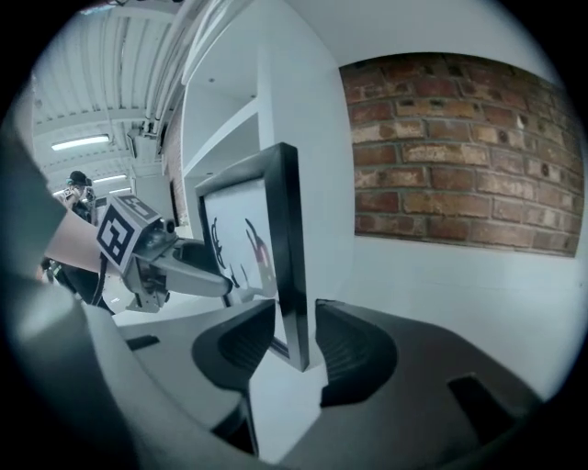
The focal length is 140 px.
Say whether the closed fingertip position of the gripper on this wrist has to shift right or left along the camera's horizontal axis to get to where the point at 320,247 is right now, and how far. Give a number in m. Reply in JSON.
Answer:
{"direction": "right", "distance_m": 0.035}

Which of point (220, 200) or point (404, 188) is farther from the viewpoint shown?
point (404, 188)

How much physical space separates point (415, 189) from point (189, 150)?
20.67 inches

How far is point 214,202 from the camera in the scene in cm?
12.8

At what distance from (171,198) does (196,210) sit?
2086mm

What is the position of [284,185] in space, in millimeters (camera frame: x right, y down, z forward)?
(-5, -26, 80)

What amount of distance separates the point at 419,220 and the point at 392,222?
66 millimetres

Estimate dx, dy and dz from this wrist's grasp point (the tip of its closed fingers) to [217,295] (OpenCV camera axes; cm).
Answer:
(-8.1, 2.3, 3.4)

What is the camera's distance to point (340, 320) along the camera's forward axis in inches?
2.76

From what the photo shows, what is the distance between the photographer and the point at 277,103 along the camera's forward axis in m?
0.08

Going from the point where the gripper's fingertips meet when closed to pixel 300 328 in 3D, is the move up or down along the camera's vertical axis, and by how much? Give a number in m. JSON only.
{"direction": "down", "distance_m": 0.028}

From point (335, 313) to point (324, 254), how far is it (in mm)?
80

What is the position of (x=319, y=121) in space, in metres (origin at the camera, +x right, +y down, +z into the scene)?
(0.030, -0.125, 0.136)

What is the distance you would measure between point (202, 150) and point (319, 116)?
0.533 ft

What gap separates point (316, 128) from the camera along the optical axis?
133mm

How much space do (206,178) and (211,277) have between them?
25.1cm

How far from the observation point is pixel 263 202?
0.10 metres

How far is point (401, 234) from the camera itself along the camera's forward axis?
29.5cm

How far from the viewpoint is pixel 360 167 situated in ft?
1.06

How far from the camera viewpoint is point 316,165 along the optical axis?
13.4 cm

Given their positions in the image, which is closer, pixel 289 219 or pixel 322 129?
pixel 289 219

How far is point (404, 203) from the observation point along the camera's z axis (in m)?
0.28

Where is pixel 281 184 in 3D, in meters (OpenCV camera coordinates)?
(-0.007, -0.027, 0.080)

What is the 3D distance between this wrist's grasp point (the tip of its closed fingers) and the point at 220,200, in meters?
0.10

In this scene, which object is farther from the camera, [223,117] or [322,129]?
[223,117]

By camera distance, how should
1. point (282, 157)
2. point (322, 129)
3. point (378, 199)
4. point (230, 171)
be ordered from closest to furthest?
point (282, 157) → point (230, 171) → point (322, 129) → point (378, 199)

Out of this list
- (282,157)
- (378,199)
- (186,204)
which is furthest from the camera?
(378,199)
